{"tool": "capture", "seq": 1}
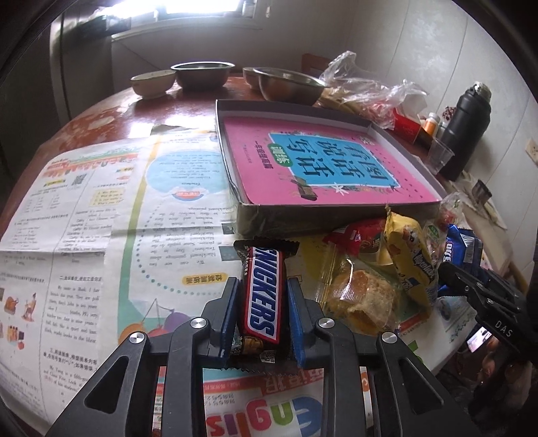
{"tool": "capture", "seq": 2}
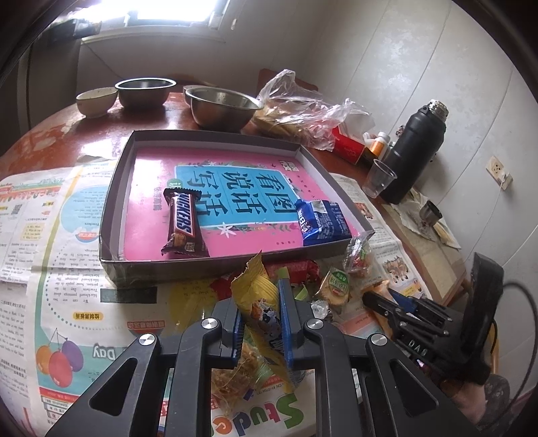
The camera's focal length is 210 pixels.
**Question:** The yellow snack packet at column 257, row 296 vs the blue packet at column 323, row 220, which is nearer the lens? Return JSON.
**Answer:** {"value": "yellow snack packet"}

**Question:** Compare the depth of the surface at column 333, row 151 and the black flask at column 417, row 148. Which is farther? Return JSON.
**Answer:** {"value": "surface at column 333, row 151"}

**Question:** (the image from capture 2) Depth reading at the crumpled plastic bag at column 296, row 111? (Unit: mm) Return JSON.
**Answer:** {"value_mm": 402}

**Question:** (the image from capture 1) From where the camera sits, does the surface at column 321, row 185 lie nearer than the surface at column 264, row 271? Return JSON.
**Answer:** {"value": false}

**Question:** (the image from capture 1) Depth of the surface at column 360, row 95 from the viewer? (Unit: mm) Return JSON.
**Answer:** {"value_mm": 357}

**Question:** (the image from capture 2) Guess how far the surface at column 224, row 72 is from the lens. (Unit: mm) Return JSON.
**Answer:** {"value_mm": 1034}

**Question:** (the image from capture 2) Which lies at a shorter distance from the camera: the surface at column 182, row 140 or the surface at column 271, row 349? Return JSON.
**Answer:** {"value": "surface at column 271, row 349"}

